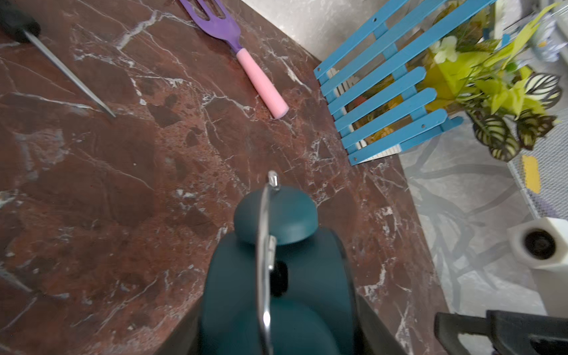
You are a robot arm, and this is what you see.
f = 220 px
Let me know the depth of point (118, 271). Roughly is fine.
16 centimetres
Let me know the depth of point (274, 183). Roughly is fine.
9 centimetres
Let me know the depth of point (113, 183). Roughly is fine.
18 centimetres
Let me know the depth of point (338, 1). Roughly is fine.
46 centimetres
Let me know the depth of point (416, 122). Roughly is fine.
37 centimetres
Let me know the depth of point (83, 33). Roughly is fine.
20 centimetres
